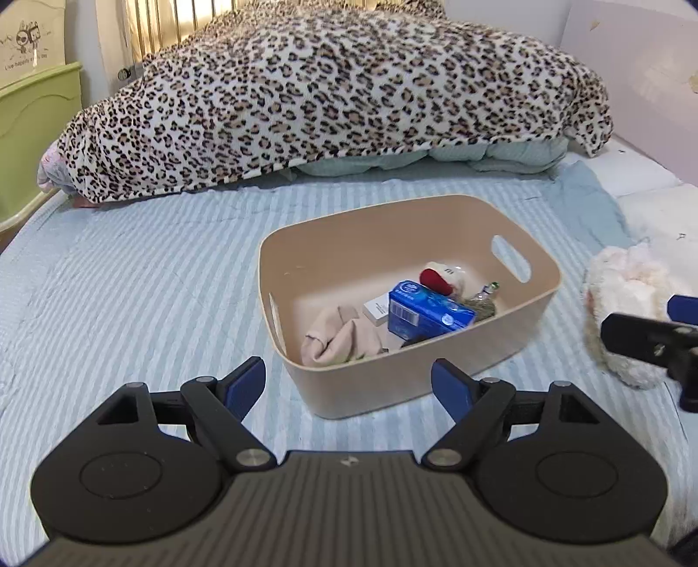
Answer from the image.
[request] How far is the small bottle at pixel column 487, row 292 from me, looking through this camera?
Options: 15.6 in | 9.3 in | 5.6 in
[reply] 15.6 in
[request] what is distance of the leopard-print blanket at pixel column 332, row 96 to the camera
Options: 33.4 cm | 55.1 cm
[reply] 55.1 cm
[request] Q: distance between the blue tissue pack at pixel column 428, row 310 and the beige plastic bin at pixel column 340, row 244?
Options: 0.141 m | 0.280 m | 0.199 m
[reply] 0.141 m
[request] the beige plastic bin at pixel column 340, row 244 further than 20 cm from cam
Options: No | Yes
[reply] Yes
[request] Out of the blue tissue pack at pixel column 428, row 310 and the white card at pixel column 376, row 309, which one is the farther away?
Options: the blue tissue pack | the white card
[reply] the white card
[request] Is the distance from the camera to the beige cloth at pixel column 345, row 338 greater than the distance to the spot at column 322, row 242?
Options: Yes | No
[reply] No
